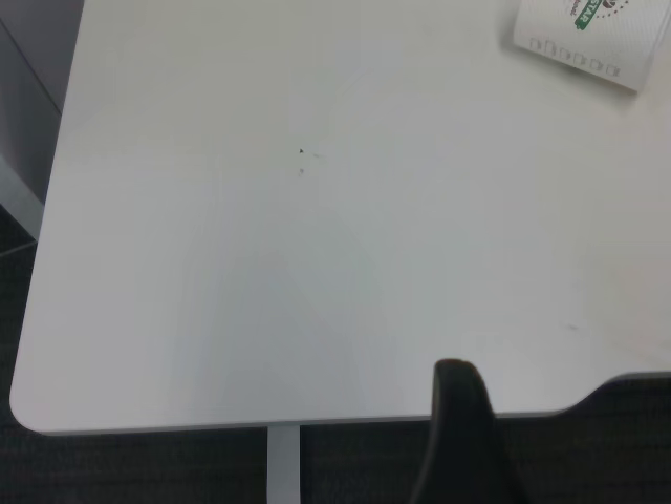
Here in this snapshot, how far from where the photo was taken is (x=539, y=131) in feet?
1.871

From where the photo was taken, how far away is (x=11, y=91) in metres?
0.744

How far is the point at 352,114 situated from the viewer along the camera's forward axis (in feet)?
1.920

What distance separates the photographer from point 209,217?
0.545 metres

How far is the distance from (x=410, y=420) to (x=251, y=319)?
0.474 feet

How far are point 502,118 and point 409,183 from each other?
0.355 feet

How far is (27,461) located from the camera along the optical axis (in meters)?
1.398

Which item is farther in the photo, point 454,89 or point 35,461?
point 35,461

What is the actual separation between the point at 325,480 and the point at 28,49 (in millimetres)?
975

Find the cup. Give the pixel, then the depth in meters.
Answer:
(587, 37), 0.548 meters

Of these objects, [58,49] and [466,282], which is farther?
[58,49]

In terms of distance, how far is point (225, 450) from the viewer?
138.9 cm

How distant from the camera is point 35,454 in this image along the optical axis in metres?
1.404

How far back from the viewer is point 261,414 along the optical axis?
47.3cm

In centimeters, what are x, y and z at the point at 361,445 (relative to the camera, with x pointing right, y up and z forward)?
(4.0, -39.9, 138.2)

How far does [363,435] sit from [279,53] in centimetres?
97.1

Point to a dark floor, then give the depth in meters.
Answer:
(136, 466), 1.385 meters

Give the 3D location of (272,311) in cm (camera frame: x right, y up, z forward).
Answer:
(-5.6, -4.1, 50.7)
